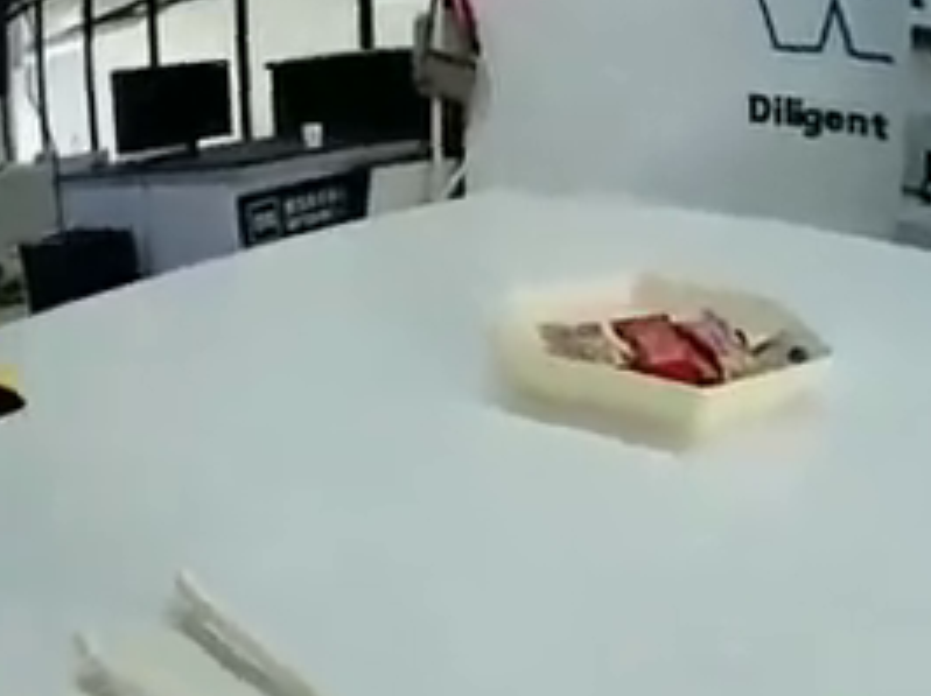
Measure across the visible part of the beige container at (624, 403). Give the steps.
Actual size ≈ 19.8 cm
Edges: (494, 331), (811, 388)
Size in pixels = √((811 − 494)² + (388 − 331)²) = 322 px
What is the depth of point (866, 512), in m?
0.311
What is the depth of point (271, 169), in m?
2.164
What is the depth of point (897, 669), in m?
0.220
